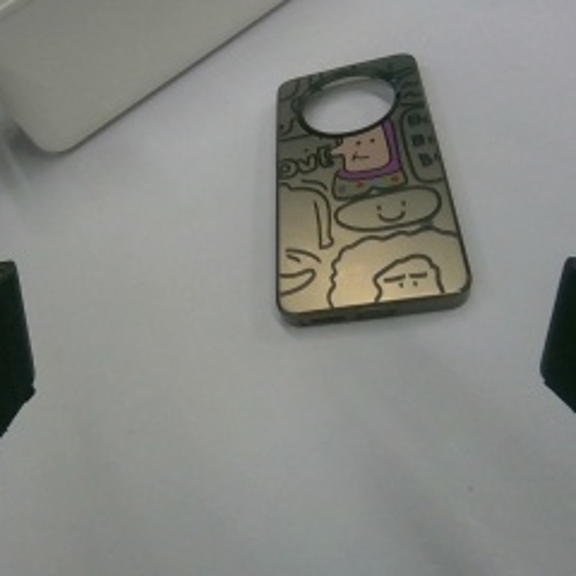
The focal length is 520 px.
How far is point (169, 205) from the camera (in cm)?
29.2
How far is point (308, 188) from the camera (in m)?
0.25
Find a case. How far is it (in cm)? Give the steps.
Location: (366, 183)
Endpoints: (276, 200), (445, 178)
Span in pixels = √((445 - 276)² + (200 - 178)²) = 170 px
Actual span ≈ 7.7 cm
Distance from the camera = focal length · actual span / span in pixels = 520 · 7.7 / 170 = 23.6 cm
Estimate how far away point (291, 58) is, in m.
0.34
